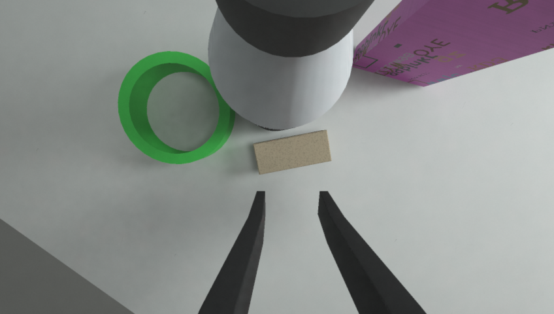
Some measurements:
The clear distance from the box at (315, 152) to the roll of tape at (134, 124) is 2.5 cm.
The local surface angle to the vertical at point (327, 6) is 90 degrees.
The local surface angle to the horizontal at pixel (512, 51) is 90 degrees.
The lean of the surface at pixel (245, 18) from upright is 0 degrees.
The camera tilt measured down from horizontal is 83 degrees.
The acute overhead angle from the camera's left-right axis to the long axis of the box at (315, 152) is 11 degrees.
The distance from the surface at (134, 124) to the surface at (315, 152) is 16.1 cm.
